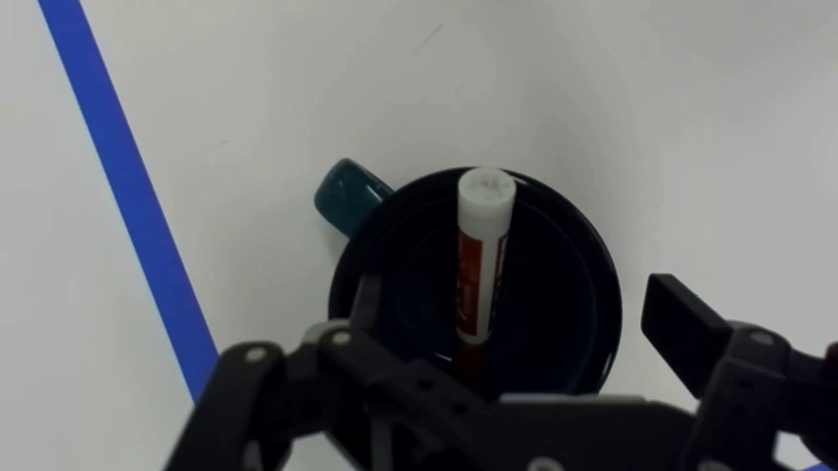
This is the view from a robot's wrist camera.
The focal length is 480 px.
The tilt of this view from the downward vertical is 5 deg.
